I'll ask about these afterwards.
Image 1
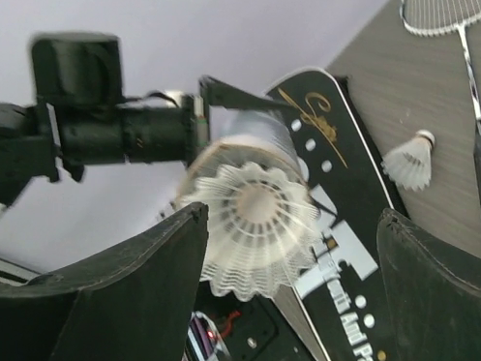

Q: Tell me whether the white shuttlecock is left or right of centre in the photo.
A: Right
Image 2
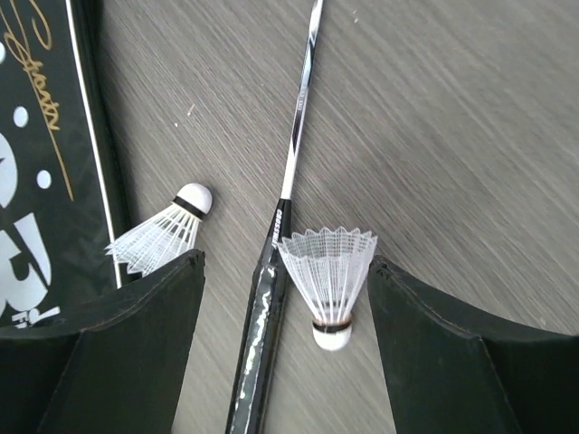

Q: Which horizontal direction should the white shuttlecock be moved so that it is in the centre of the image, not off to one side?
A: Right
